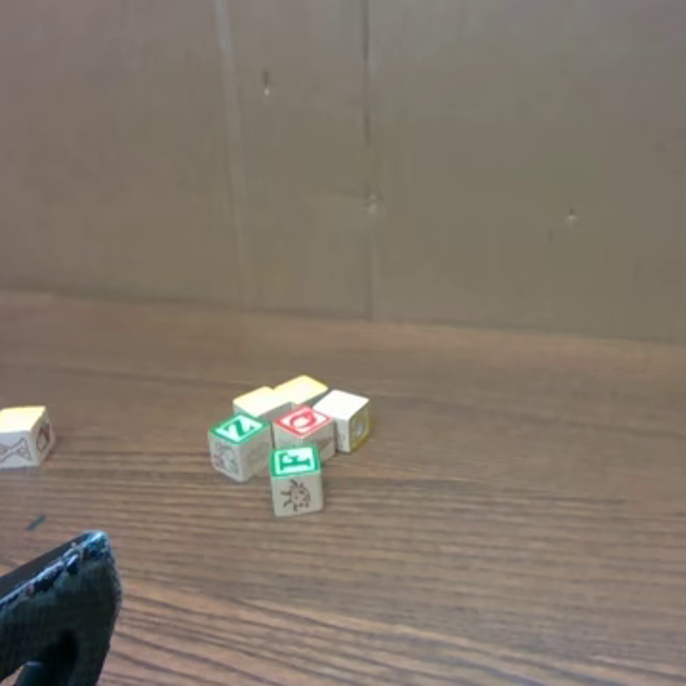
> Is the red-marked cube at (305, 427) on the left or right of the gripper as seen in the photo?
Left
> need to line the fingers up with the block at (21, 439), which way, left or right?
Left
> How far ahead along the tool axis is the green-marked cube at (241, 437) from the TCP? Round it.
27 cm
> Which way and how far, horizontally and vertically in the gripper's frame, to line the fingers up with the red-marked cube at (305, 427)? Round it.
Left: 7 cm / down: 15 cm
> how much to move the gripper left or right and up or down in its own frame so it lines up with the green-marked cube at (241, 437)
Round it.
Left: 11 cm / down: 15 cm
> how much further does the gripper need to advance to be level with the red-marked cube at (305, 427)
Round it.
28 cm
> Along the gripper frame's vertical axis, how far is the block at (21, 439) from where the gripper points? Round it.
Down: 16 cm
